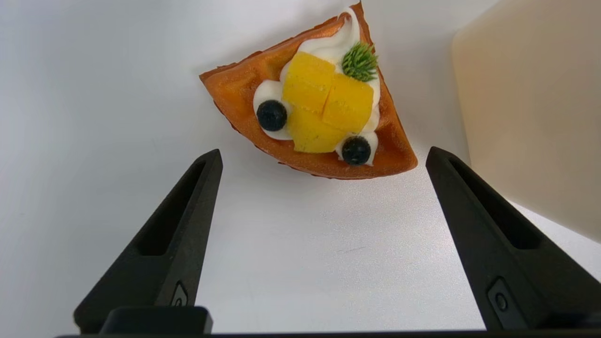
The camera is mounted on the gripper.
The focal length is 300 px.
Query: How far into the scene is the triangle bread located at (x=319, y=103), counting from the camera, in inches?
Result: 4.7 inches
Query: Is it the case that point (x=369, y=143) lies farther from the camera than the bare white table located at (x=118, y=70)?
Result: No
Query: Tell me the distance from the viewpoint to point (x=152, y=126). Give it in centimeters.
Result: 18.2 centimeters
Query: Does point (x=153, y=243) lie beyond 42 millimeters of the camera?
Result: Yes
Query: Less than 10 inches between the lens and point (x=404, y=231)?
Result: Yes
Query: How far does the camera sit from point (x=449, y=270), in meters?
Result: 0.189 meters
